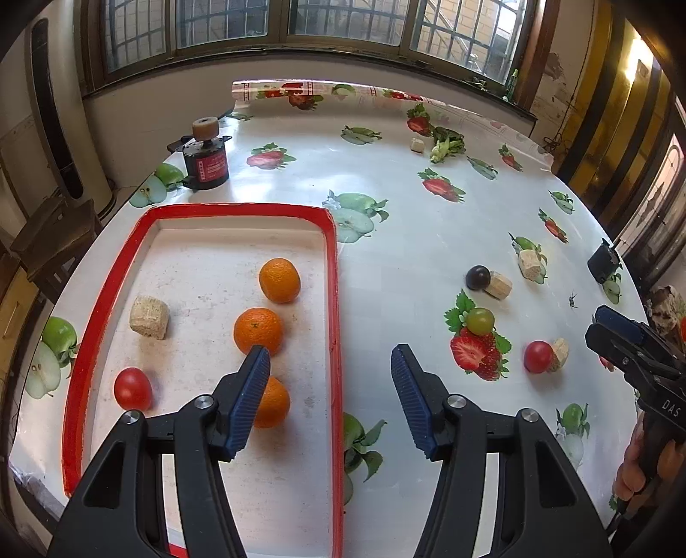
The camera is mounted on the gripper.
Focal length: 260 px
Q: Let me check the distance from pixel [278, 356] to pixel [341, 183]. Answer in cm. Return JSON.
A: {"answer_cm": 24.2}
Q: What's the range from the camera to pixel [355, 441] in cm? Return JSON.
A: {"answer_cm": 15.9}
Q: Find a red tomato. Give the pixel, then the depth in cm. Return JSON.
A: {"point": [133, 388], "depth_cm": 13.3}
Q: How far away from the viewer does the cork block @ [149, 316] sit in cm? Return JSON.
A: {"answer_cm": 16.3}
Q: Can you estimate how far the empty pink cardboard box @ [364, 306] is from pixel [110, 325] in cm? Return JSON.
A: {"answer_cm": null}
Q: how far away is the red-rimmed tray @ [332, 274] from the camera in this shot
Answer in cm. Return JSON.
A: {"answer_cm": 21.2}
